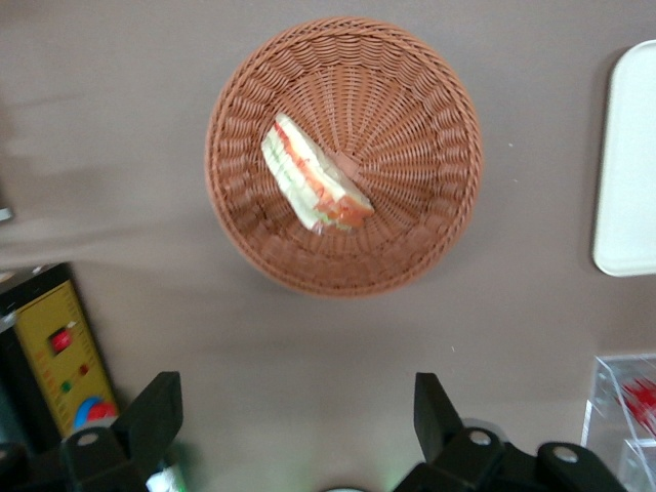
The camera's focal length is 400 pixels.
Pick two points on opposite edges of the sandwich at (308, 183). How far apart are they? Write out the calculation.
True span ~ 13.7 cm
Edge pixels: (264, 136), (350, 227)
Span in the image = sqrt((350 - 264)**2 + (227 - 136)**2) = 125 px
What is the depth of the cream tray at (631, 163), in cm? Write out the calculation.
True span ~ 26.1 cm
Edge pixels: (623, 53), (623, 277)
Span in the image = 277 - 53 = 224 px
Depth = focal length * true span / span in the image = 400 * 26.1 / 224 = 46.6 cm
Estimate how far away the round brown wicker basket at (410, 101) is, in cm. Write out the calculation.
True span ~ 29.0 cm
Edge pixels: (205, 157), (482, 157)
Span in the image = 482 - 205 = 277 px
Depth = focal length * true span / span in the image = 400 * 29.0 / 277 = 41.9 cm
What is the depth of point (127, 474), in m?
0.084
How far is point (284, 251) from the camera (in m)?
0.482
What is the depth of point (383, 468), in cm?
61.2
